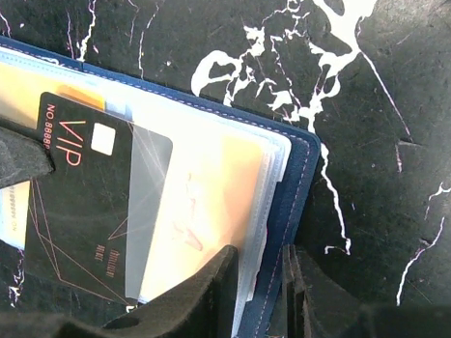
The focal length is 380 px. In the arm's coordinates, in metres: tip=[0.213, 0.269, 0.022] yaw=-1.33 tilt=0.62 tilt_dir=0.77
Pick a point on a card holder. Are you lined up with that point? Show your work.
Card holder: pixel (295, 147)
Going straight down, the gripper lands at: (261, 250)
Gap right in the picture ≈ 0.011 m
Gap up in the picture ≈ 0.042 m
Picture right, in the arm's axes = (cos(yaw), sin(yaw)) = (cos(-1.33), sin(-1.33)) = (0.238, -0.971)
Picture up, in the arm's axes = (-sin(yaw), cos(yaw)) = (0.971, 0.238)
Move = gap right × picture right + gap up × picture up = 0.011 × (0.238, -0.971) + 0.042 × (0.971, 0.238) = (0.043, -0.001) m
New position = tip + move = (0.213, 0.269) + (0.043, -0.001) = (0.256, 0.268) m
Length of the move = √(0.043² + (-0.001)²) = 0.043 m
Lined up (within 0.02 m)? 0.043 ≥ 0.02, so no
